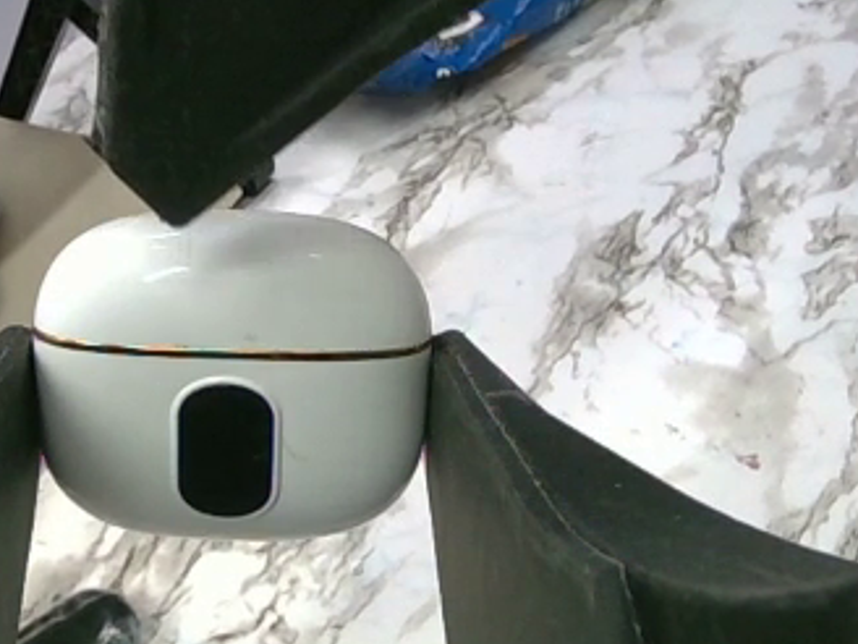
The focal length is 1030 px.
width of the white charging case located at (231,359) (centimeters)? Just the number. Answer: 5.1
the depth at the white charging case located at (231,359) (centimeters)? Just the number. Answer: 12.8
